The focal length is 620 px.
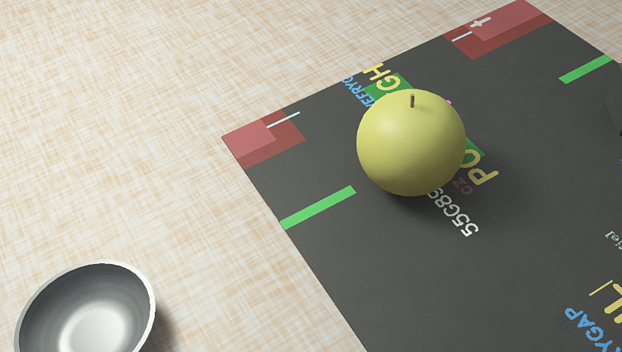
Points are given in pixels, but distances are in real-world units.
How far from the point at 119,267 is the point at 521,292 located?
254 mm

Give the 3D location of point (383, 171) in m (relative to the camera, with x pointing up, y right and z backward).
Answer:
(0.003, 0.047, -0.404)

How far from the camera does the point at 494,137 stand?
1.537 feet

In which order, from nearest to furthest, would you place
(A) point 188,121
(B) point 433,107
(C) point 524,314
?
(C) point 524,314
(B) point 433,107
(A) point 188,121

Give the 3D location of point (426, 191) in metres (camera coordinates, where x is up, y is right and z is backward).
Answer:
(-0.010, 0.077, -0.413)

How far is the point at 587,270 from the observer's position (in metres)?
0.39

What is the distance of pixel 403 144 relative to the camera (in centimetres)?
39.2

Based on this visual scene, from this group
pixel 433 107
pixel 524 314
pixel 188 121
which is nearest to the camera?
pixel 524 314

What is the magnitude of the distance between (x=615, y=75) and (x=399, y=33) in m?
0.19

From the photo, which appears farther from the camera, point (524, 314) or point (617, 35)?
point (617, 35)

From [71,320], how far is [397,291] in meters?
0.21

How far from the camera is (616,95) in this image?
1.506ft

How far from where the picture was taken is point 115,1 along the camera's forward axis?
2.093 feet

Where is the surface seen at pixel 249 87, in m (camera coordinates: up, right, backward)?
(0.076, -0.053, -0.533)

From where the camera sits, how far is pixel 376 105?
0.41m

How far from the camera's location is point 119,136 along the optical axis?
510mm

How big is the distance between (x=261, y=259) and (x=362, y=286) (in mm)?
72

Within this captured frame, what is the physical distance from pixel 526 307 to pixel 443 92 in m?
0.20

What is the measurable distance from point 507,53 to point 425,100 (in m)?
0.16

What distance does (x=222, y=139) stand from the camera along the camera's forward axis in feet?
1.63

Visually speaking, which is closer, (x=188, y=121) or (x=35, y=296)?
(x=35, y=296)

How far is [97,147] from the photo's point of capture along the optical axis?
1.652ft

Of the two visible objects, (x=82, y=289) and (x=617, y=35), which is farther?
(x=617, y=35)
